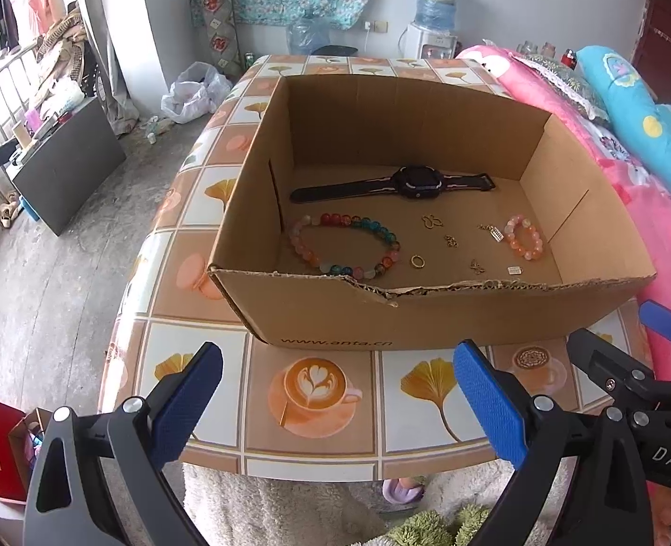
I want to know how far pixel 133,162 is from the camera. 43.6 inches
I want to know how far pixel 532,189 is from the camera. 11.4 inches
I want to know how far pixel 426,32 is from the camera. 48.7 inches
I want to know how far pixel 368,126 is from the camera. 10.8 inches
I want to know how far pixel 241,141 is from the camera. 13.8 inches
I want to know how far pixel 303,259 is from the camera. 9.8 inches
